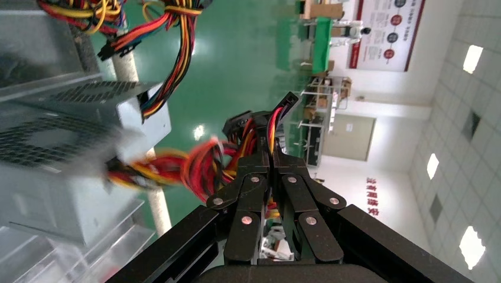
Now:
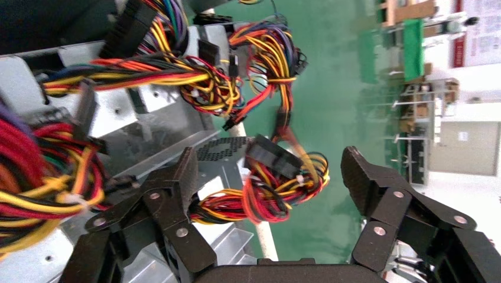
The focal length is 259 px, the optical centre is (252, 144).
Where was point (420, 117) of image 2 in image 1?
[321, 107]
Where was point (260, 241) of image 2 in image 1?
[151, 209]
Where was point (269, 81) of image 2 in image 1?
[167, 8]
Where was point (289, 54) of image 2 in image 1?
out of view
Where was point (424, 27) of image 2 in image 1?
[332, 27]
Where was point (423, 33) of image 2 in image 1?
[331, 32]
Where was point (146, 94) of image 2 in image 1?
out of view
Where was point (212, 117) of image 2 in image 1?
[96, 57]
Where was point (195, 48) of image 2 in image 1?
out of view
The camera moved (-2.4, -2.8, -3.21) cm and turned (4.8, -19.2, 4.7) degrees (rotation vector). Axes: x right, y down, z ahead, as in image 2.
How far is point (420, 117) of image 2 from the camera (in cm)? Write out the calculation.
Match in image 1: (321, 107)
Lens distortion: small
Corrected for the turn = (321, 107) rotated by (-4.8, 19.2, -4.7) degrees = (423, 115)
Disparity in x = 423 - 420 = 3 px, too small to triangulate
Depth: about 452.8 cm
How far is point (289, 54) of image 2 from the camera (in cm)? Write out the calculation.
Match in image 1: out of view, so can't triangulate
Depth: about 28.2 cm
